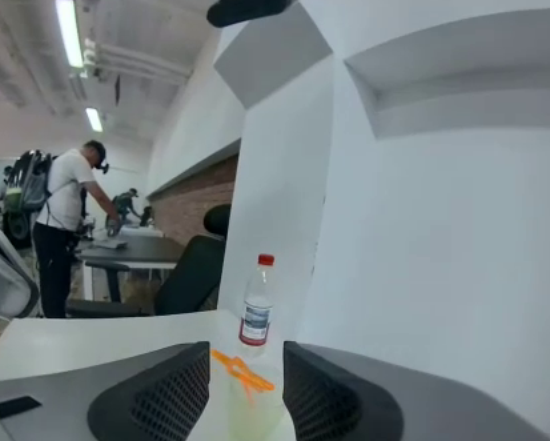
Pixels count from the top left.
relative depth the point at <195, 237> wrt the point at <269, 292>: 25.0 in.
the point at <350, 171> depth: 15.1 in.
the point at <180, 88> to the point at <288, 161> depth separation: 68.4 in.
real distance the point at <288, 161> to the point at <184, 327>: 17.3 in.
the point at <414, 335> camera distance: 12.2 in.
distance between the point at <195, 237> and the point at <180, 88>: 90.4 in.
